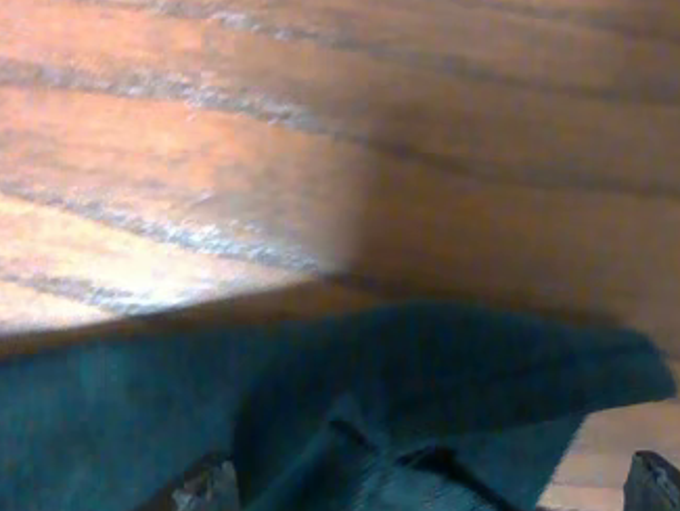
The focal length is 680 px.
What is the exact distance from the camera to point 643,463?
8.8 centimetres

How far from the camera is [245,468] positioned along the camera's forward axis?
12.7cm

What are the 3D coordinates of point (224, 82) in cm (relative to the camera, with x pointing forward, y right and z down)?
(12.2, -2.0, -3.0)

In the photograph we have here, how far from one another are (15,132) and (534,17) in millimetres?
93

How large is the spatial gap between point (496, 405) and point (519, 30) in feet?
0.218

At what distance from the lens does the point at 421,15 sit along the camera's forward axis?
0.117 meters

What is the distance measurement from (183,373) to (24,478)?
3.6 centimetres

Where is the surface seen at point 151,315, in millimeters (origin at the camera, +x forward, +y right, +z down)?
(127, -33, 11)

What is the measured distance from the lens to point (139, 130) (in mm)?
124

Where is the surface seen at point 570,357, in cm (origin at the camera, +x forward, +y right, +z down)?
(11.8, 4.2, 1.8)

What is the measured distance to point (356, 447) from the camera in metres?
0.123

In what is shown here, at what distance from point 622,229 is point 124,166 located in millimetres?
89

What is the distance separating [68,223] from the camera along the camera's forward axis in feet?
0.418

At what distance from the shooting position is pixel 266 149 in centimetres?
12.2

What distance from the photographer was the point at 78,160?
0.414ft

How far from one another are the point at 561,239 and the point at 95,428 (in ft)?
0.298

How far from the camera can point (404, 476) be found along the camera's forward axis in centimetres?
12.3

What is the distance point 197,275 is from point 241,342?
1.4 cm
